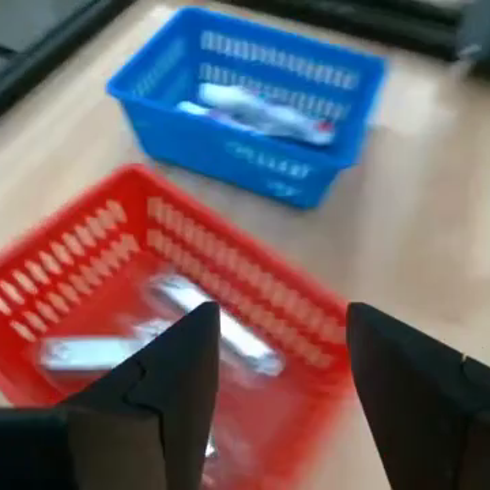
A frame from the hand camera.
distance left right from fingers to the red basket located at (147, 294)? Left by 6.3 centimeters
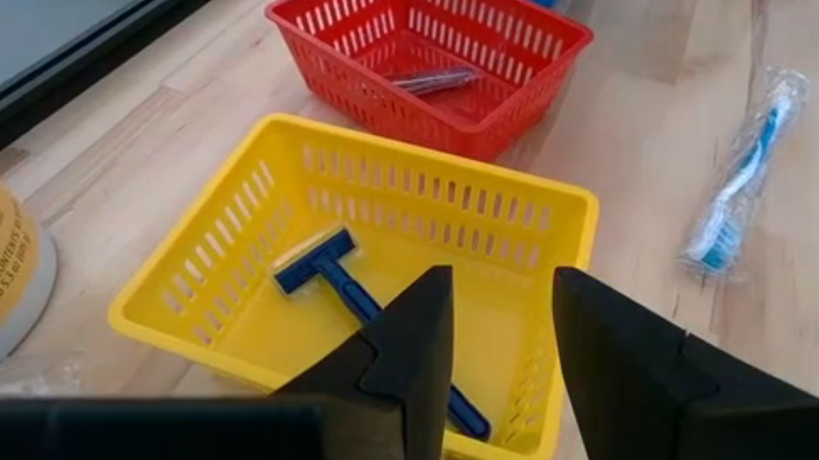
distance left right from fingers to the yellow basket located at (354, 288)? Left by 5.4 centimeters
